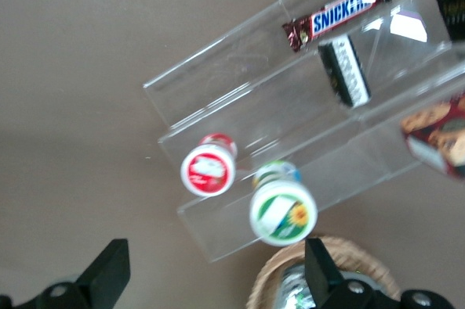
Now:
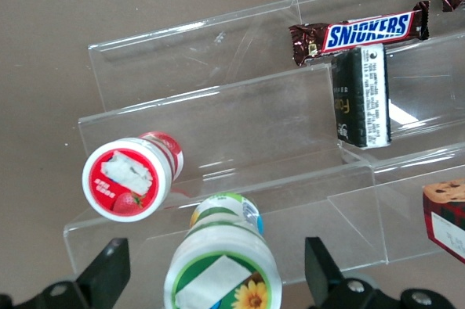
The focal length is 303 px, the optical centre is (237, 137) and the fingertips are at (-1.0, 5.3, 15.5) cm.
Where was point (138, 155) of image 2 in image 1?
[211, 154]
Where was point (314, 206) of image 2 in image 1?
[331, 154]
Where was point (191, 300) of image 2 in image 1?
[268, 221]
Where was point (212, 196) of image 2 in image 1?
[262, 166]
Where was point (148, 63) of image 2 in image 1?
[187, 83]
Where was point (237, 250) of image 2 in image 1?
[284, 191]
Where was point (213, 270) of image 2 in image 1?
[275, 204]
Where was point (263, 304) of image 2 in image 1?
[305, 215]
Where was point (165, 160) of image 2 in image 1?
[228, 152]
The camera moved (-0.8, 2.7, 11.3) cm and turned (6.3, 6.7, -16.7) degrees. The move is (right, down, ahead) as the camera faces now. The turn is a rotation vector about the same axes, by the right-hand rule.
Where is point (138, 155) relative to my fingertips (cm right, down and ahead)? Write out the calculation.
Match in image 1: (211, 154)
Lens distortion: small
With the camera's turn undone = (211, 154) rotated by (-6.3, -6.7, 16.7) degrees = (166, 174)
Parallax in x = 166 − 138 = 28 px
Pixels from centre = 166 − 237 = -71 px
Depth = (focal length × move right − pixels from centre × move ahead) / parallax = (303 × (-0.8) − (-71) × 11.3) / 28 = (-242.4 − (-802.3)) / 28 = 559.9 / 28 = 20.0 cm
Right of the camera = (x − centre x) × depth / focal length = (138 − 237) × 20.0 / 303 = -6.5 cm
Down from the camera = (y − centre y) × depth / focal length = (155 − 137) × 20.0 / 303 = 1.2 cm
Offset = (right, down, depth) − fingertips = (-6.5, 1.2, 20.0) − (-1.0, 5.3, 15.5) = (-5.5, -4.1, 4.5) cm
If I closed now, would that point be between the fingertips? no
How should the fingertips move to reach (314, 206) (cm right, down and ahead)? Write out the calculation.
Match in image 1: (331, 154)
Lens distortion: small
With the camera's turn undone = (331, 154) rotated by (-6.3, -6.7, 16.7) degrees = (282, 207)
Parallax in x = 282 − 314 = -32 px
Pixels from centre = 282 − 237 = 45 px
Depth = (focal length × move right − pixels from centre × move ahead) / parallax = (303 × (-0.8) − 45 × 11.3) / (-32) = (-242.4 − 508.5) / (-32) = -750.9 / (-32) = 23.5 cm
Right of the camera = (x − centre x) × depth / focal length = (314 − 237) × 23.5 / 303 = 6.0 cm
Down from the camera = (y − centre y) × depth / focal length = (206 − 137) × 23.5 / 303 = 5.4 cm
Offset = (right, down, depth) − fingertips = (6.0, 5.4, 23.5) − (-1.0, 5.3, 15.5) = (7.0, 0.1, 8.0) cm
If I closed now, would that point be between the fingertips? no
